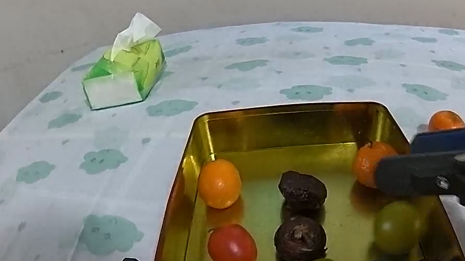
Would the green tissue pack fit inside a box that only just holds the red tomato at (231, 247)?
No
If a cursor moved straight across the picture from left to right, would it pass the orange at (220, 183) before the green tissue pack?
No
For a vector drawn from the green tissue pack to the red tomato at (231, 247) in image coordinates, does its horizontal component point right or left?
Right
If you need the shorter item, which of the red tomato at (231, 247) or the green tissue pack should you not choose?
The green tissue pack
